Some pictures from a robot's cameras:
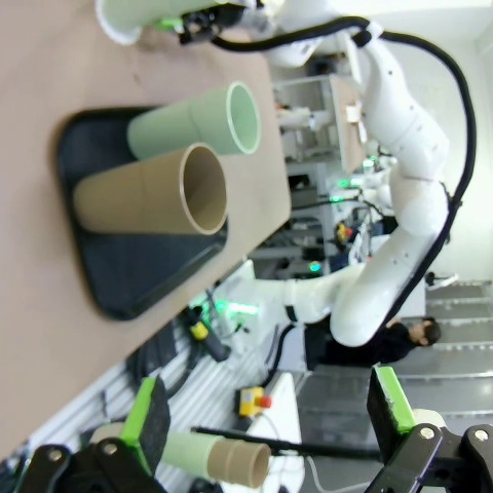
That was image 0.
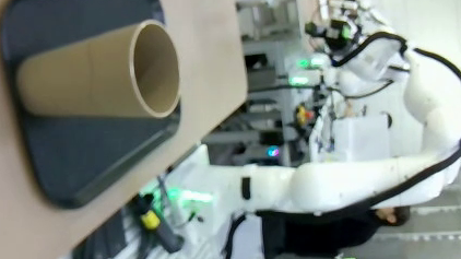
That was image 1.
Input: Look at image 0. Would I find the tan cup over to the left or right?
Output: Left
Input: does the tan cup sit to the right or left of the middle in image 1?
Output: Left
